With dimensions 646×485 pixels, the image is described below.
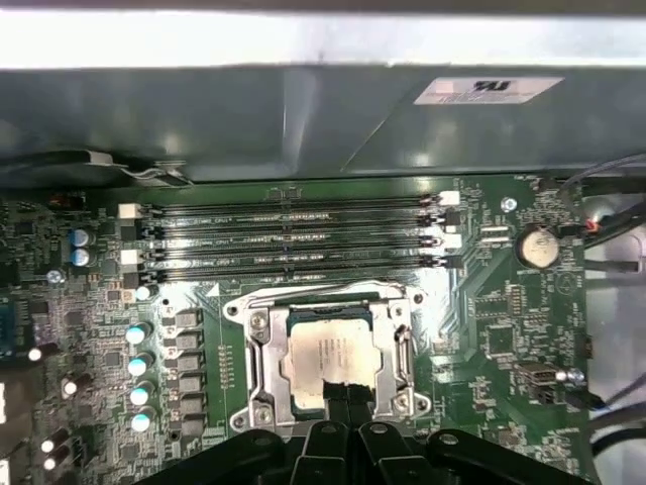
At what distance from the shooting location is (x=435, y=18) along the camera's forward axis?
53 mm

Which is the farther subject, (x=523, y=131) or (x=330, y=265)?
(x=330, y=265)

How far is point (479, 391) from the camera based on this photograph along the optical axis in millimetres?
214

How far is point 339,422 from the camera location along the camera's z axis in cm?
12.0

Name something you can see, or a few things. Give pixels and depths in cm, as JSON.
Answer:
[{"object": "socket", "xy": [332, 354], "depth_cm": 19.7}]

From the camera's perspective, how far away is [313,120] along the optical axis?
0.377ft

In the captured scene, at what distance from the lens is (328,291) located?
201 mm

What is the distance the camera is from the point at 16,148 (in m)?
0.128

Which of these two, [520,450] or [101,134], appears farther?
[520,450]

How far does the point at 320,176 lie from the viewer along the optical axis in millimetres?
199

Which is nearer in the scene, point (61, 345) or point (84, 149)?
point (84, 149)

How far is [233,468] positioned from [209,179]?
0.140 meters

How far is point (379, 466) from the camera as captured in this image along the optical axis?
0.094 m

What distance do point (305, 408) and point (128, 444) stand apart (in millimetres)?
89

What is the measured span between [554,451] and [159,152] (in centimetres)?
25.1

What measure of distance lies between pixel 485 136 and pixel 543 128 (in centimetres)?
1.8

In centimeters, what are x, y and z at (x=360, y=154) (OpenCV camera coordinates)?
(1.6, -3.7, 15.8)

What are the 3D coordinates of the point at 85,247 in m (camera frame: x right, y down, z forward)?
(-0.111, -0.001, 0.187)
